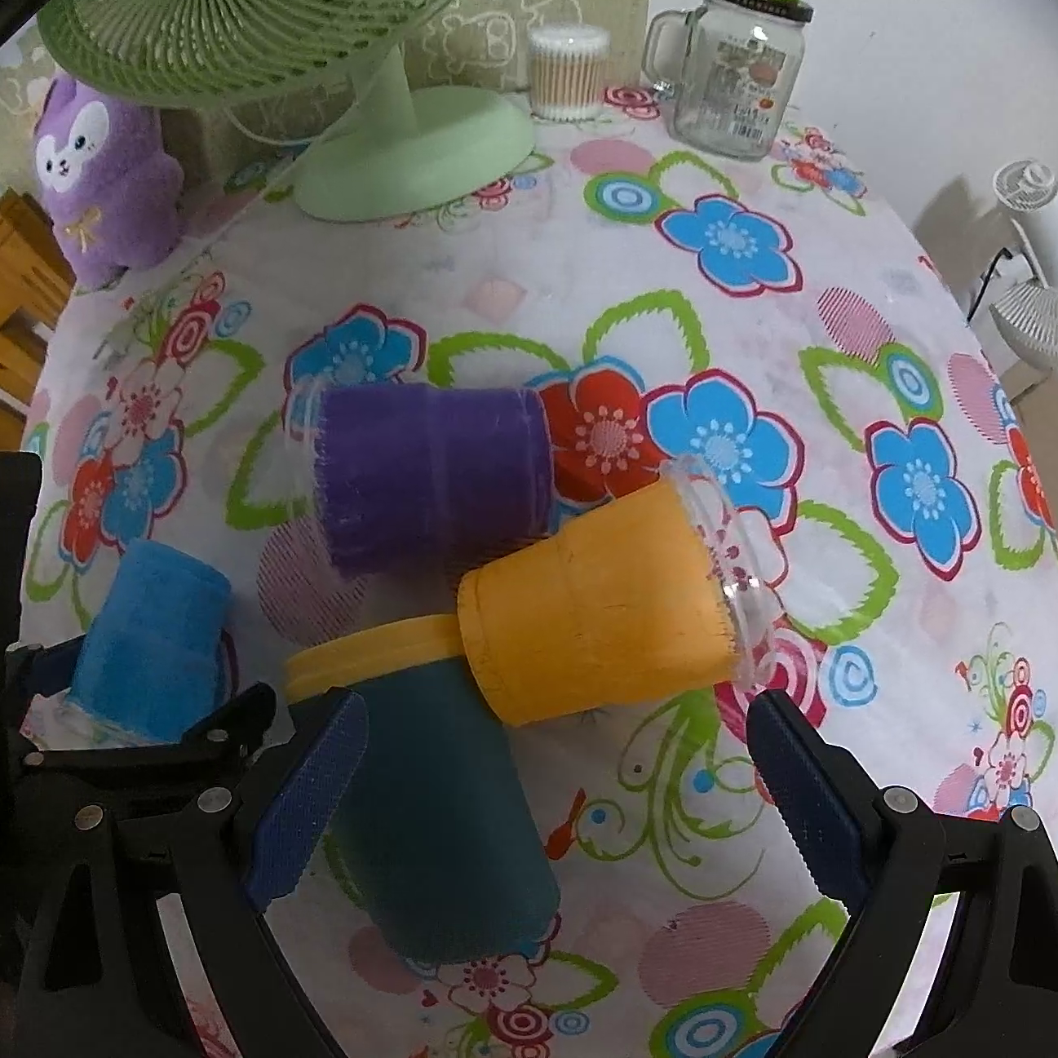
Is the orange cup located at 639,603 narrow enough to fit between gripper fingers that open to 100 millimeters?
(a) No
(b) Yes
-> b
Imagine someone sliding the orange cup located at 639,603 over to the purple cup located at 426,474. Right or left, in the image?
(a) left
(b) right
-> a
in this photo, which way does the green desk fan have to slide to end up at the orange cup located at 639,603: right or left?
(a) left
(b) right
-> b
